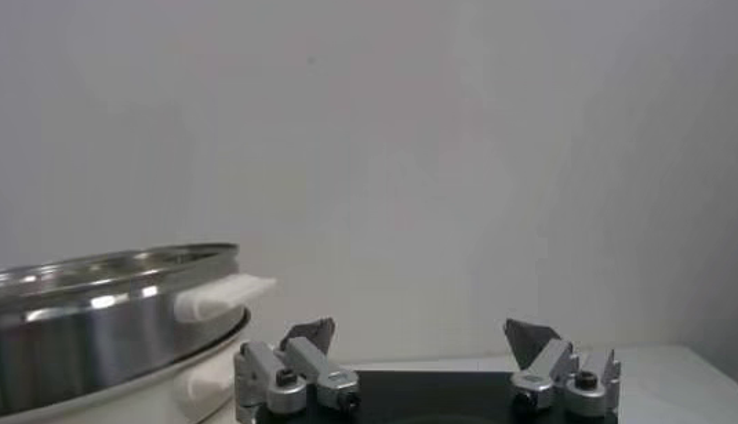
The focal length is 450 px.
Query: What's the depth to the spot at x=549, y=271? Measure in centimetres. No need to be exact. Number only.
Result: 63
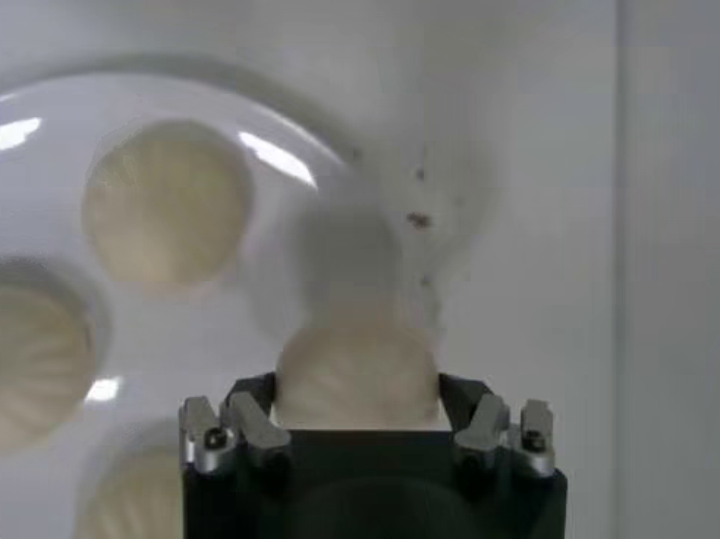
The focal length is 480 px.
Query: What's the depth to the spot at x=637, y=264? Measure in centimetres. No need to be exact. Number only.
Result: 34
